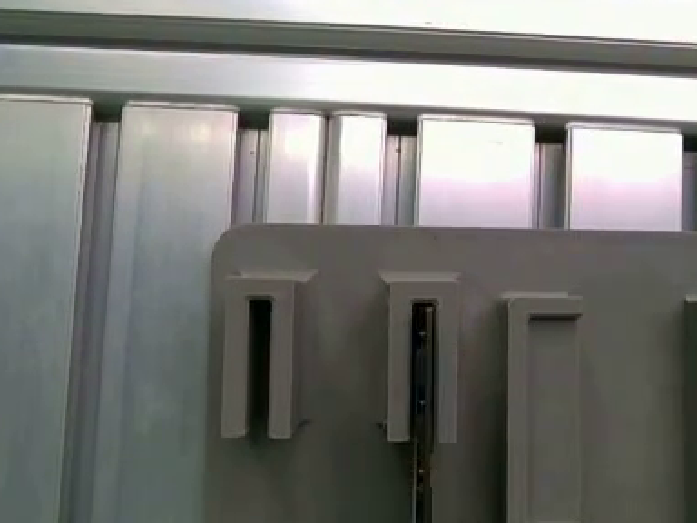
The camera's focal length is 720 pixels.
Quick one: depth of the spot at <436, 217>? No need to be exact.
0.19 metres, roughly.
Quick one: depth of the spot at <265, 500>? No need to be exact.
0.18 metres, roughly.
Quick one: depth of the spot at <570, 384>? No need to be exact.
0.17 metres, roughly.
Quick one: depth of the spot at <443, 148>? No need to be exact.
0.19 metres, roughly.
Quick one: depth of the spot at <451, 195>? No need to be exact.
0.19 metres, roughly.
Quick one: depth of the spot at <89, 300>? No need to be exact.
0.19 metres, roughly.
